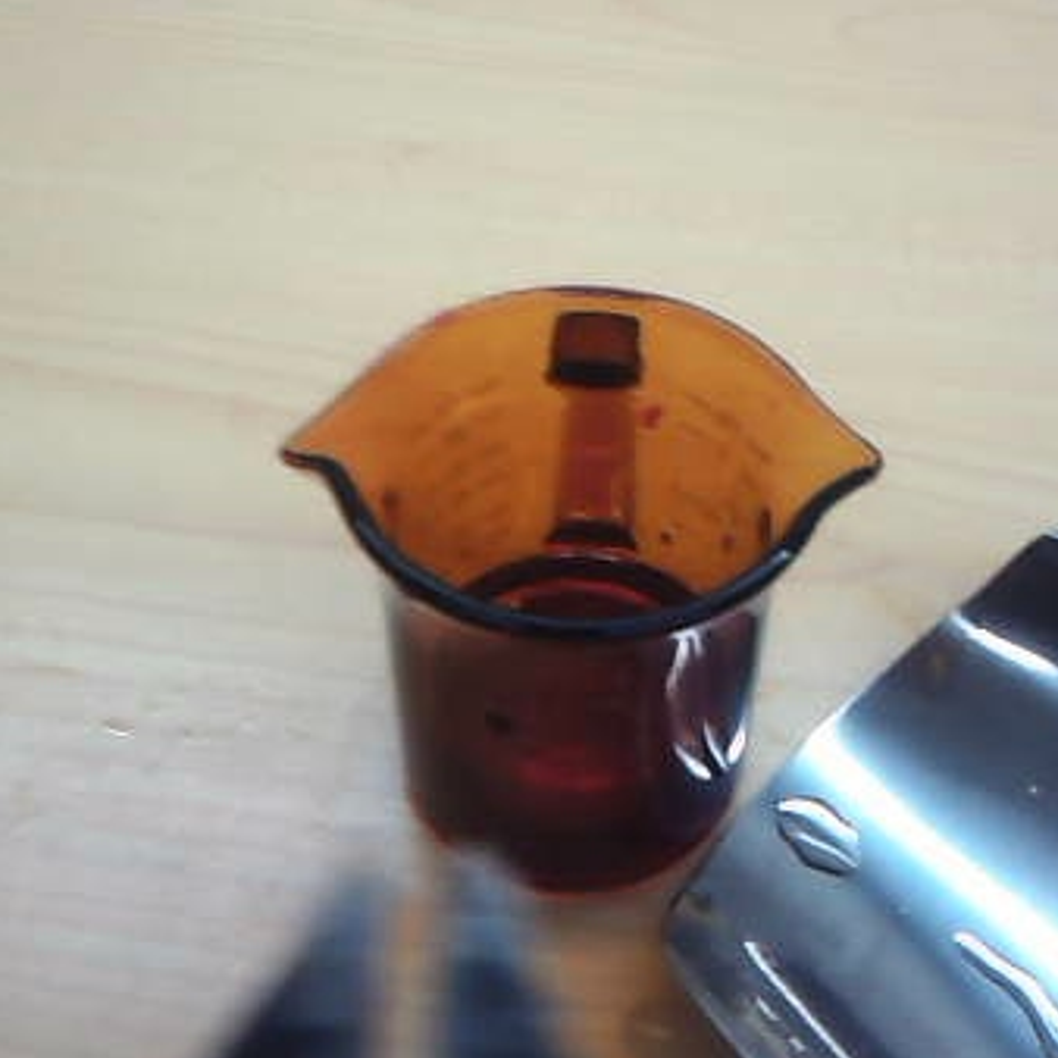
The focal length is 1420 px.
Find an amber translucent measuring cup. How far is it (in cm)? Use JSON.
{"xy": [580, 474], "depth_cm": 20.8}
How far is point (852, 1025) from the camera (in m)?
0.169
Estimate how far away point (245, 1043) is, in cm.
17.6
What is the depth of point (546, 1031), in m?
0.177
